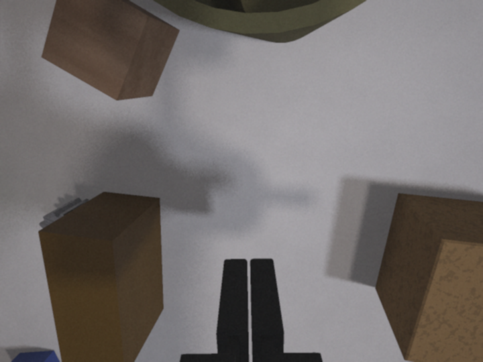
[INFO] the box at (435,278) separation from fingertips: 74 millimetres
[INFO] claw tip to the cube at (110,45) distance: 111 millimetres
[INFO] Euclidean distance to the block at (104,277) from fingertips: 72 millimetres
